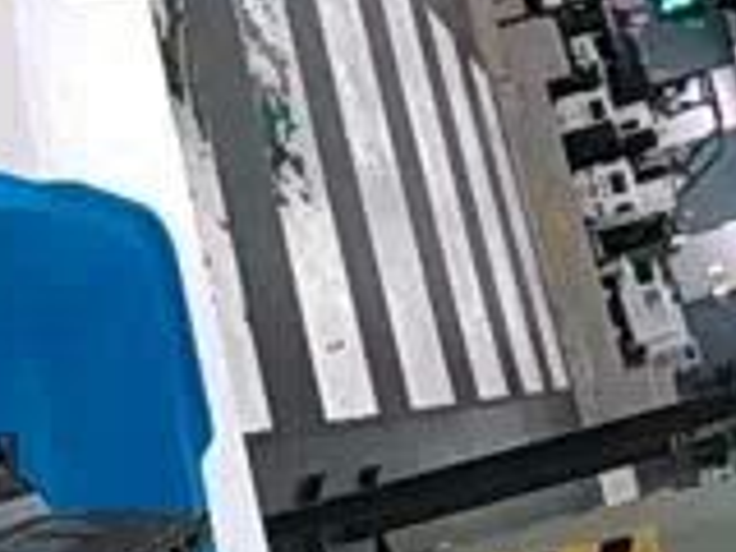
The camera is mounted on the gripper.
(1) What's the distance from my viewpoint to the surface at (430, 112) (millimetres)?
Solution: 4892 millimetres
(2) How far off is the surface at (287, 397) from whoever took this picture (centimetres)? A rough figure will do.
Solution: 260 centimetres
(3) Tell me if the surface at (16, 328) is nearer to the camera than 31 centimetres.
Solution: no
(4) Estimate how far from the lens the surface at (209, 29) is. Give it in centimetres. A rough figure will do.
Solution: 278 centimetres
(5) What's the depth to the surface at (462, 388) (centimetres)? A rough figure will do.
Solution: 412 centimetres
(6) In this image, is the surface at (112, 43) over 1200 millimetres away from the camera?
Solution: no
